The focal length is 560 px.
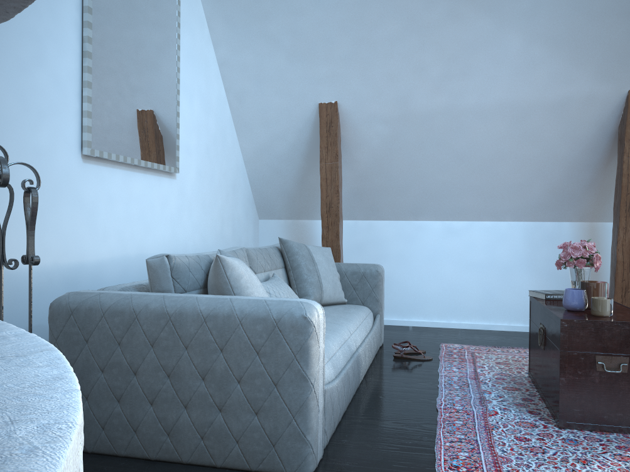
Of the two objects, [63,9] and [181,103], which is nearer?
[63,9]

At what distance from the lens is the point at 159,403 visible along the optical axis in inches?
81.2

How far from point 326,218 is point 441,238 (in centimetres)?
113

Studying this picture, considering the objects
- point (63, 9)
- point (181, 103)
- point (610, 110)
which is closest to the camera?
point (63, 9)

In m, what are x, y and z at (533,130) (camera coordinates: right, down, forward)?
(1.66, -0.80, 4.22)

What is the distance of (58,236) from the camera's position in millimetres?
2572

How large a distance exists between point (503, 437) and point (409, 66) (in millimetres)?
2700

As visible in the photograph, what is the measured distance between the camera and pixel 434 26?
384 centimetres

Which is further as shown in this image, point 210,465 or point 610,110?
point 610,110

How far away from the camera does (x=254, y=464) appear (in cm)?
199

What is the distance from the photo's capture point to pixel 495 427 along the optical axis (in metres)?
2.48

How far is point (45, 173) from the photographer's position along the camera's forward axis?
248 centimetres

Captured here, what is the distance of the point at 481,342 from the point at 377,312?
36.1 inches

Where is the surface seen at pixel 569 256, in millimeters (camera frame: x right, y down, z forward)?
(1387, 111, 3032)

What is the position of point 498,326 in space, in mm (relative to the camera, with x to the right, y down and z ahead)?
(1599, 785, 4851)

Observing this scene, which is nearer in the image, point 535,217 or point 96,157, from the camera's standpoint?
point 96,157

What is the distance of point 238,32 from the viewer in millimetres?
4124

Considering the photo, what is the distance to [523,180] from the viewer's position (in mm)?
4526

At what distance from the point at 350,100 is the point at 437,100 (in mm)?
664

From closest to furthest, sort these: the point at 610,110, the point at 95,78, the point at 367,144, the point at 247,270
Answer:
1. the point at 247,270
2. the point at 95,78
3. the point at 610,110
4. the point at 367,144

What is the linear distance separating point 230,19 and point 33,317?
261 cm

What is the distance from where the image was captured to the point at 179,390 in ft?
6.71

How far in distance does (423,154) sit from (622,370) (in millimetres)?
2511
